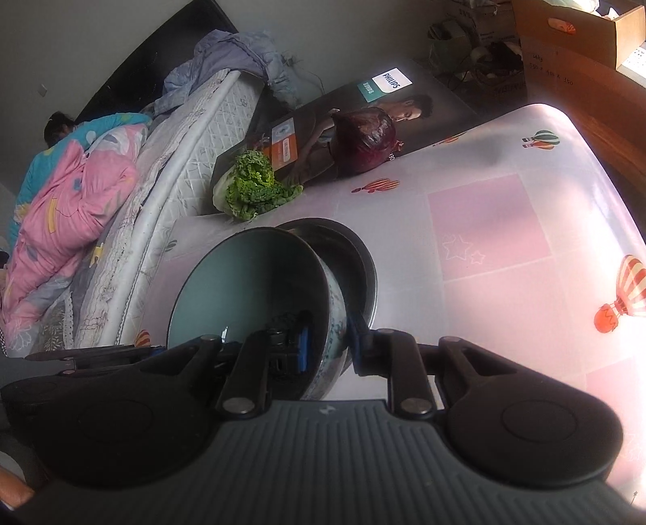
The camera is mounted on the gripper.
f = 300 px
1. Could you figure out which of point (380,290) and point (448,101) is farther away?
point (448,101)
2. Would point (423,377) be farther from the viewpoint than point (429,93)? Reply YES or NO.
NO.
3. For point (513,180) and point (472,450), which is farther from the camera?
point (513,180)
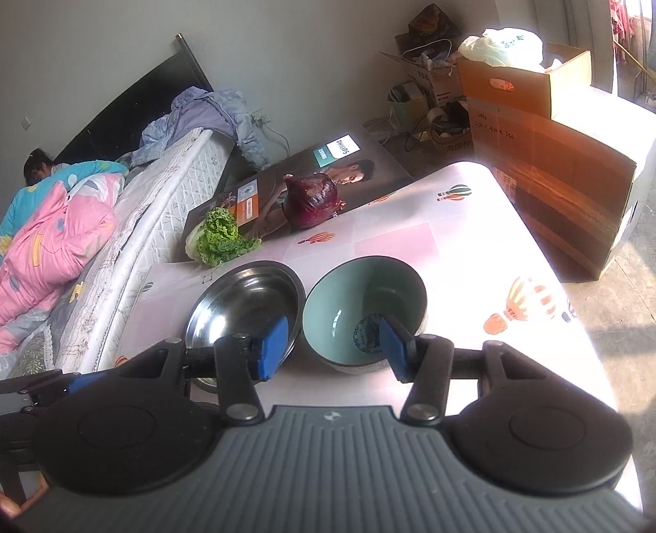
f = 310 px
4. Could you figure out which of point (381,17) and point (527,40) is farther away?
point (381,17)
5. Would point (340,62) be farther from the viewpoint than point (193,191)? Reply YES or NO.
YES.
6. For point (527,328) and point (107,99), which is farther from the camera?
point (107,99)
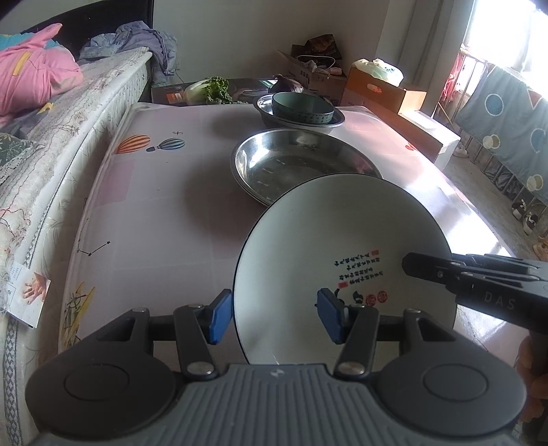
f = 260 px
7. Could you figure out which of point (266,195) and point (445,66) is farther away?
point (445,66)
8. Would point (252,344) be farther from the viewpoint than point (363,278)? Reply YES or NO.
NO.
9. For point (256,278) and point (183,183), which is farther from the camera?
point (183,183)
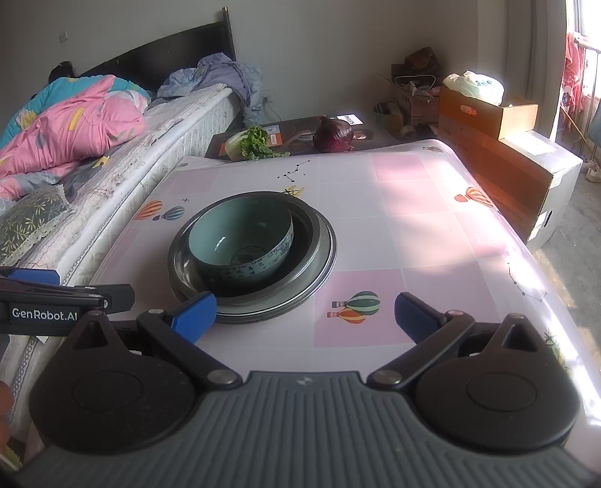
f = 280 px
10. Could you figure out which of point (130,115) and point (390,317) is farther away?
point (130,115)
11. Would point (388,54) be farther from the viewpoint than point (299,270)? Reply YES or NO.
YES.
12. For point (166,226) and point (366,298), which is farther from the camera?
point (166,226)
